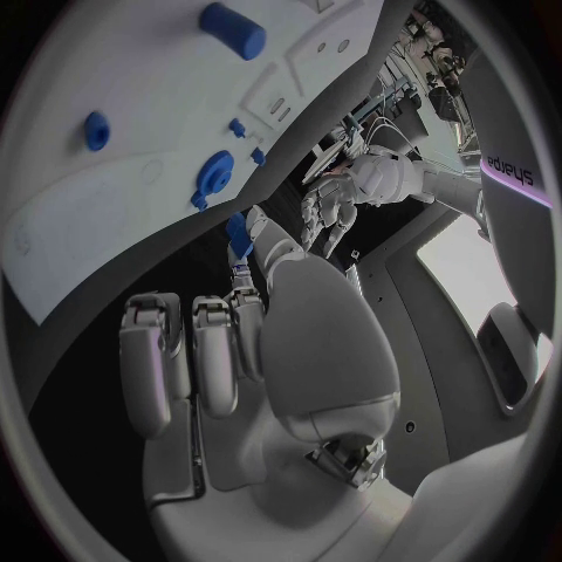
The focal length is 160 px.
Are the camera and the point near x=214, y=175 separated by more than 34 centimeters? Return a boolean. false
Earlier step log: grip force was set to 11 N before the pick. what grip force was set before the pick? The grip force was set to 11 N.
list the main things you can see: Two robot hands, several blue parts, a white work surface, part of the robot's body, and some cables and equipment.
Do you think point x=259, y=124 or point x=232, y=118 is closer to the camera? point x=232, y=118
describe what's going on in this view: A wrist camera looks past a grey robot hand that is pinching a small blue part near the edge of a white work surface. More blue parts sit on the surface, and the robot's other hand is visible further back. Cables and equipment fill the background at the upper right.
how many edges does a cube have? A cube has twelve edges.
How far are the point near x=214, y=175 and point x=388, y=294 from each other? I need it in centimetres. 252.4
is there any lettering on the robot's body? Yes, there is.
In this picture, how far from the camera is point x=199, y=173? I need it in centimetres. 17.3
